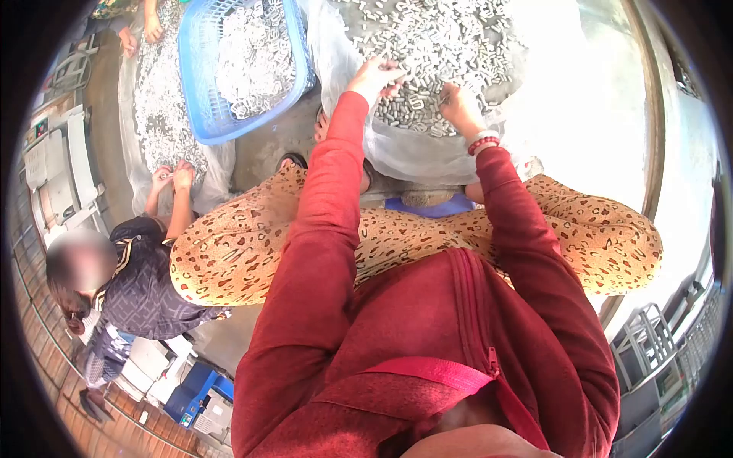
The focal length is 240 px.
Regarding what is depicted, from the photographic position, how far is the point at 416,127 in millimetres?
454

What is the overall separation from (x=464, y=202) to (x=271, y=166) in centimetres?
52.3

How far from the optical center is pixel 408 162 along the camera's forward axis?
1.464 ft

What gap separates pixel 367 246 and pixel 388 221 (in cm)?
7.3

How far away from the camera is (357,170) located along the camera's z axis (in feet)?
1.053

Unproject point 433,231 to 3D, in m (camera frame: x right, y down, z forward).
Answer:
(0.104, -0.004, 0.388)

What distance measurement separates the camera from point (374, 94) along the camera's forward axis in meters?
0.330

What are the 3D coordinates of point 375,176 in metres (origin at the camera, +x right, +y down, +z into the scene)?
(0.010, -0.137, 0.559)

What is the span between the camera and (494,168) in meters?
0.298

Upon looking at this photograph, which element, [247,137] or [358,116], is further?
[247,137]

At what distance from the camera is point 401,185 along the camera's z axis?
0.556 metres

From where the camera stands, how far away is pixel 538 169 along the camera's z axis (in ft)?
1.476

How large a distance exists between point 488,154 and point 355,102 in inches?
8.32

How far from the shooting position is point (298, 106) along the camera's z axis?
1.617 ft

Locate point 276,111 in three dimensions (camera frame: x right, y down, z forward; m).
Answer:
(-0.175, -0.224, 0.363)

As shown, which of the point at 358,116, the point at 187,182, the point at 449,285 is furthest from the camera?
the point at 187,182

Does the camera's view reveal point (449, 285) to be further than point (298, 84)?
No

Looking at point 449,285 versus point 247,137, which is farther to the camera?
point 247,137

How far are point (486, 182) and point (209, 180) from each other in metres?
0.735

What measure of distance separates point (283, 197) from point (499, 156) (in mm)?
344

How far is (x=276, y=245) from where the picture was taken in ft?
1.003

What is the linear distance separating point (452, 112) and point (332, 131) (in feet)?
0.688

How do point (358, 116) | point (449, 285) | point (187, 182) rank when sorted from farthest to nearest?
point (187, 182), point (358, 116), point (449, 285)
